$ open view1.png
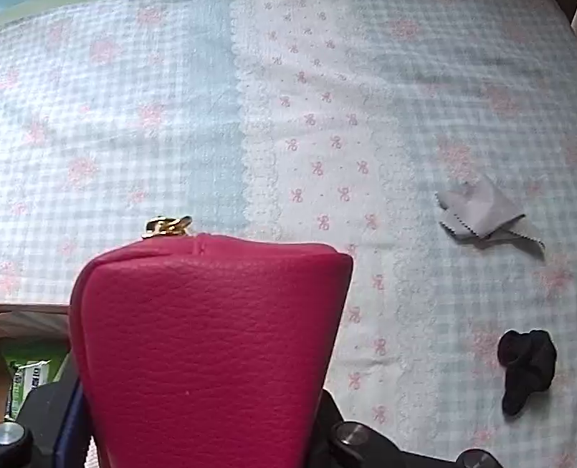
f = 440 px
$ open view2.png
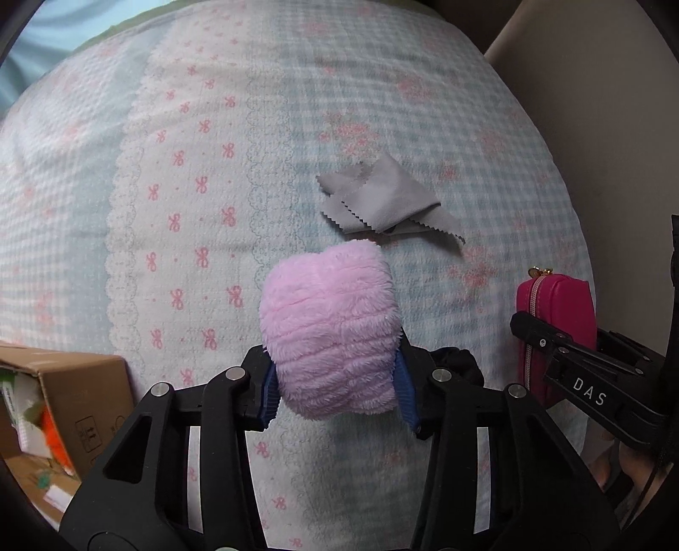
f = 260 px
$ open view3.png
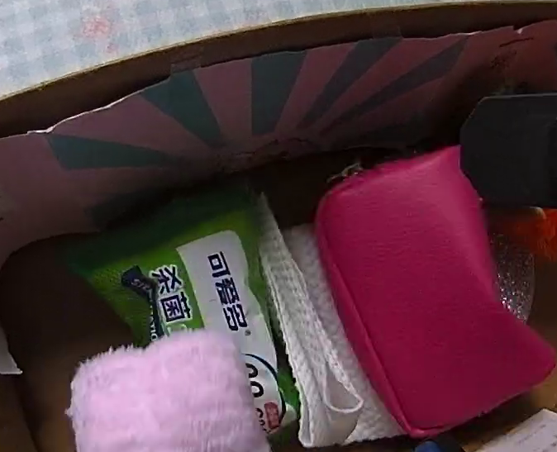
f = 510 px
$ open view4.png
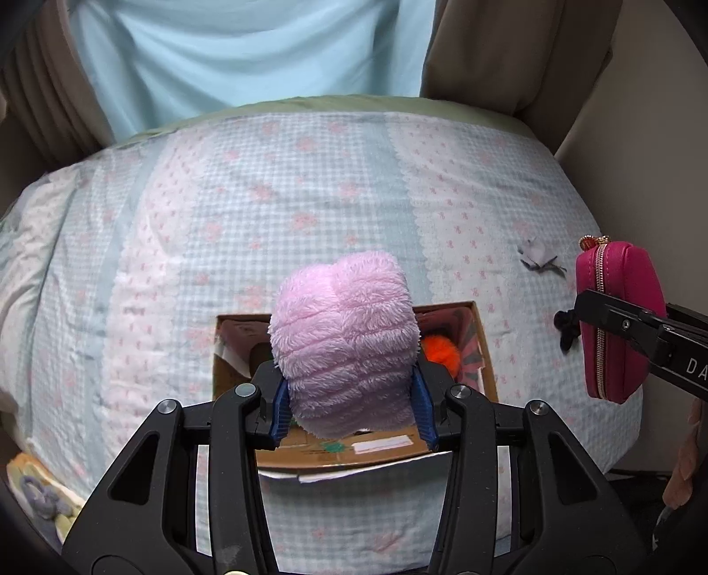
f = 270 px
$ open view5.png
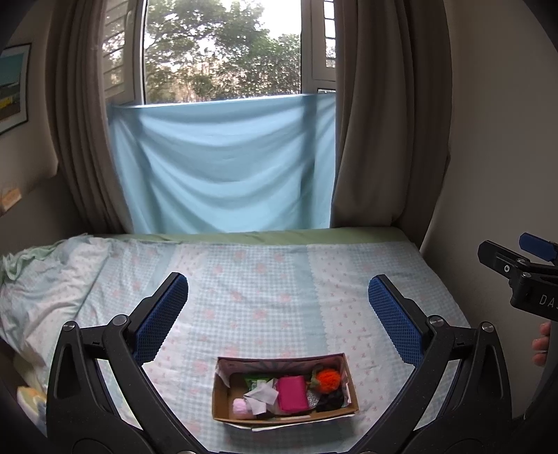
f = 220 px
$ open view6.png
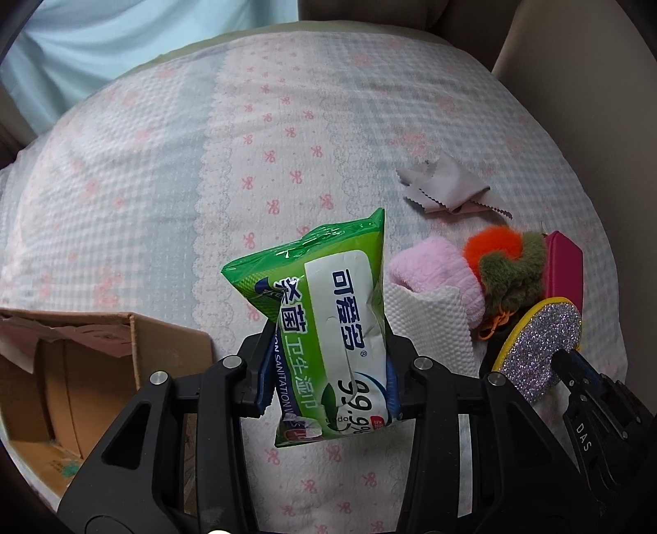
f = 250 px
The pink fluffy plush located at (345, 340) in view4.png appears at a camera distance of 8.2 cm.
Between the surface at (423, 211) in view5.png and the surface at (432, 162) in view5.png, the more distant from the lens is the surface at (423, 211) in view5.png.
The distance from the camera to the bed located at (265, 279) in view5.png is 77.9 cm.
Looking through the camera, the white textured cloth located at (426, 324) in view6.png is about 15.0 cm away.
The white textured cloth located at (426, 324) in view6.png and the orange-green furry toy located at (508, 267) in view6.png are 7.4 cm apart.
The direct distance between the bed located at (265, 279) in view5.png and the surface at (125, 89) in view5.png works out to 123.6 cm.
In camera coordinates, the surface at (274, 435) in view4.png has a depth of 6.5 cm.
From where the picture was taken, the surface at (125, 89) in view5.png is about 81.8 cm away.
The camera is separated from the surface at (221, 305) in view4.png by 39.4 cm.
